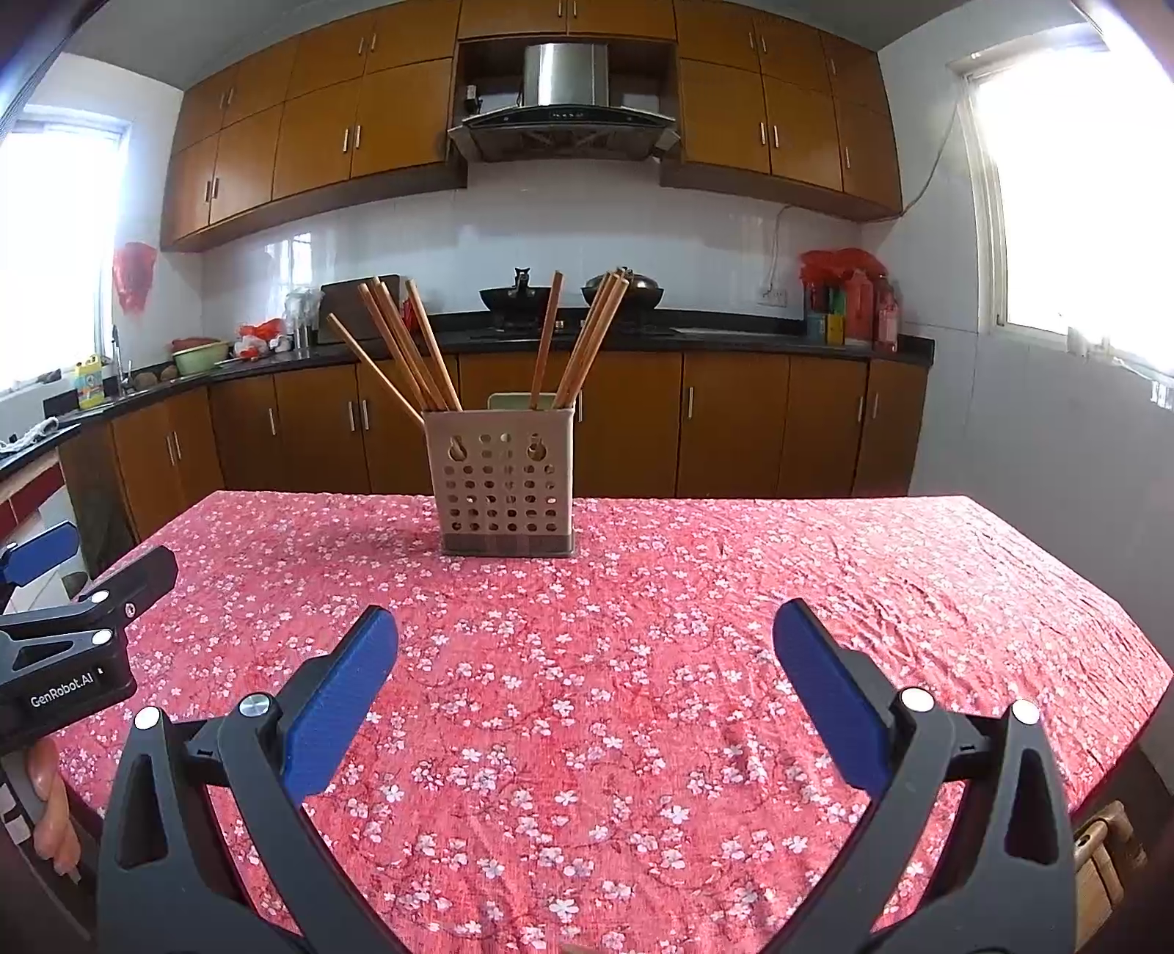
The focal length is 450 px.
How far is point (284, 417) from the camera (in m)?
1.43
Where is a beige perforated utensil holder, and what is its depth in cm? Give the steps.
Position in the image: (499, 465)
Endpoints: (433, 484), (571, 482)
Size in pixels = sqrt((571 - 433)^2 + (484 - 482)^2) = 138 px
Actual size ≈ 12.5 cm
Depth = focal length * actual size / size in pixels = 450 * 12.5 / 138 = 40.8 cm
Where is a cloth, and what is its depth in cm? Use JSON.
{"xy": [588, 753], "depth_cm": 21.7}
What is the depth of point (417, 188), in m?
1.60
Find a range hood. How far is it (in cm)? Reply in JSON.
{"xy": [564, 114], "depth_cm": 124.1}
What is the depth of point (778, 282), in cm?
190.7
